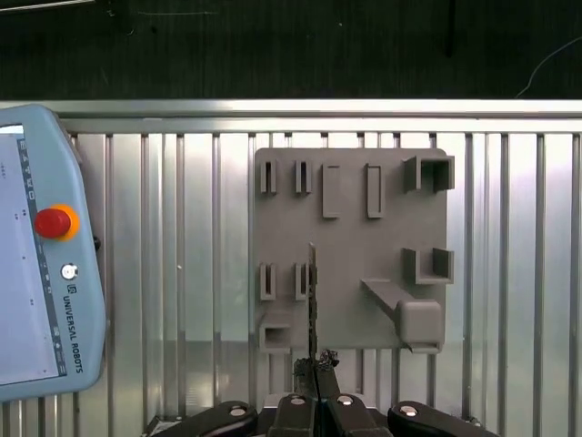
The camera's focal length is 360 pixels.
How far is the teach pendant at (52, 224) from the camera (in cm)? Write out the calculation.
Physical size ≈ 28.6 cm
Edge pixels: (52, 112), (52, 393)
Size in the image = 393 - 112 = 281 px
Depth = focal length * physical size / size in the image = 360 * 28.6 / 281 = 36.6 cm
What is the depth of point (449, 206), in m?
0.391
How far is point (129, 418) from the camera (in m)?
0.400
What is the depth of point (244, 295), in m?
0.396
